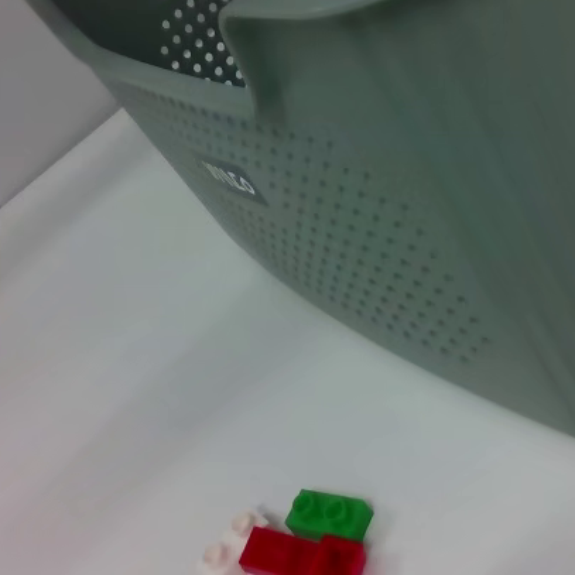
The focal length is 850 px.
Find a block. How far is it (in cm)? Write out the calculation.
Pixel: (319, 514)
Edge pixels: (290, 511), (368, 524)
Span in the image = √((368 − 290)² + (524 − 511)²) = 79 px
Real span ≈ 3.2 cm
Distance from the camera = focal length × real span ÷ span in the image = 850 × 3.2 ÷ 79 = 34.4 cm
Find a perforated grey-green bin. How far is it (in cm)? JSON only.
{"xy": [492, 144], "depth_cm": 20.4}
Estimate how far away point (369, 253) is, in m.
0.29
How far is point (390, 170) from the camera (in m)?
0.23
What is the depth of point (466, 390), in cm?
35.0
